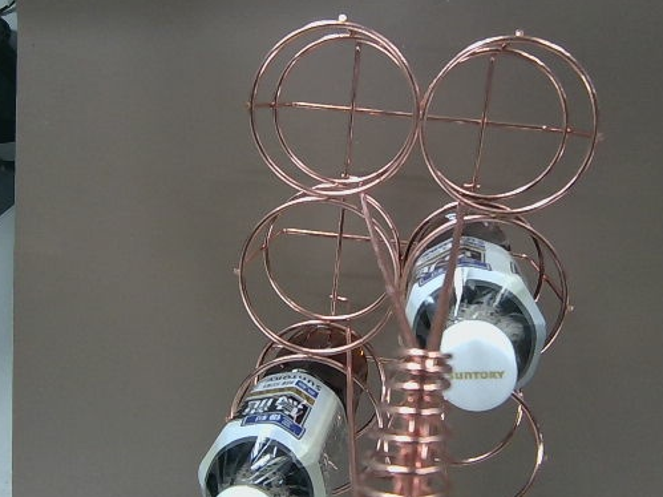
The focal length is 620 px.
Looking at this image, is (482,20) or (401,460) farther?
(482,20)

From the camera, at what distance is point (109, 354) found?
523 millimetres

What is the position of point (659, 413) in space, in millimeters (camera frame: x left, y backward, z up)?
(-255, -479, -129)

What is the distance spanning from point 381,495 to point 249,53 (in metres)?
0.360

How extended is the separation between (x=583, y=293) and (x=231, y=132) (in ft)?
1.001

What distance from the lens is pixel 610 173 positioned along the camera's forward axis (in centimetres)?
46.8

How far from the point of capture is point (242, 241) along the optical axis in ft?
1.651

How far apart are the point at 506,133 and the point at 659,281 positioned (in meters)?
0.163

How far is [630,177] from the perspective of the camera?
0.467 meters

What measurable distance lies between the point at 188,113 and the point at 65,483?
331mm

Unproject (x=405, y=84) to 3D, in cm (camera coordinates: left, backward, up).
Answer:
(-5.8, -47.9, 12.8)

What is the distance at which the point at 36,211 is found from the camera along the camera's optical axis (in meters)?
0.518

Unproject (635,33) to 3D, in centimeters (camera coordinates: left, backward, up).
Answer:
(-23.0, -45.8, 16.2)

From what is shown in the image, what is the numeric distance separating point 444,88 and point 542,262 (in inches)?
6.11

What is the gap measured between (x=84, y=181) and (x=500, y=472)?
412 mm

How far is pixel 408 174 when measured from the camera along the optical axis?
48.4 centimetres

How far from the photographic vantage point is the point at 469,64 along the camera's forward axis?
473 millimetres

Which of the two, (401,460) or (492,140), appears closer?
(401,460)

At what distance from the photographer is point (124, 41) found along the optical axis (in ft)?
1.634

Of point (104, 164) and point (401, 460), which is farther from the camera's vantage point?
point (104, 164)

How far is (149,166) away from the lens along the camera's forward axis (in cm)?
50.5
